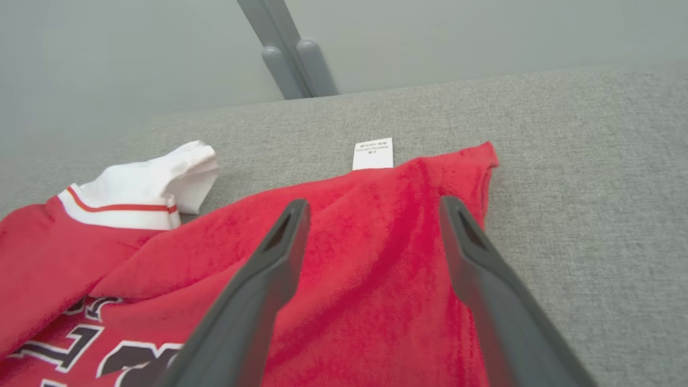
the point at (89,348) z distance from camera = 19.1 cm.
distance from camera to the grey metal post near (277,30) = 54.8 cm.
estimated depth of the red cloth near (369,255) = 14.2 cm.
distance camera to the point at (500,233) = 16.7 cm.
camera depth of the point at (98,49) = 63.0 cm.
